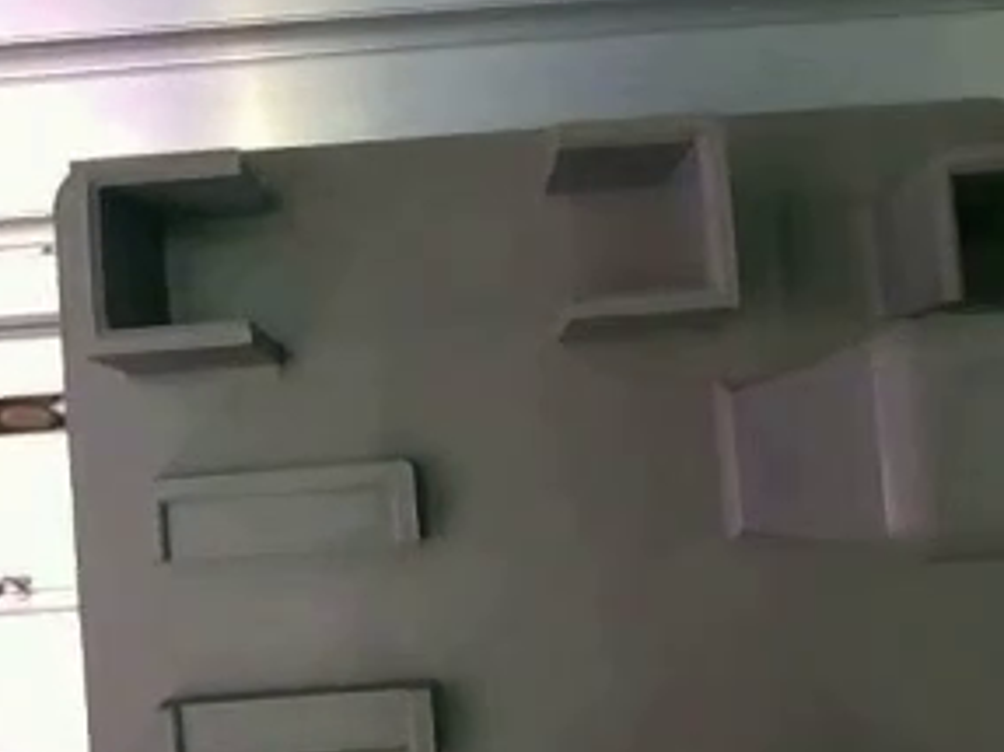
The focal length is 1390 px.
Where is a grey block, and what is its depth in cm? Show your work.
Location: (344, 505)
Opposite edges: (156, 520), (415, 503)
Size in pixels = √((415 − 156)² + (520 − 503)²) = 260 px
Physical size ≈ 5.5 cm
Distance from the camera = focal length × physical size / size in pixels = 1390 × 5.5 / 260 = 29.4 cm
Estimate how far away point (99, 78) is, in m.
0.312
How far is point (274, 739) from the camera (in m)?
0.290
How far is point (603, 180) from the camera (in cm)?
29.4
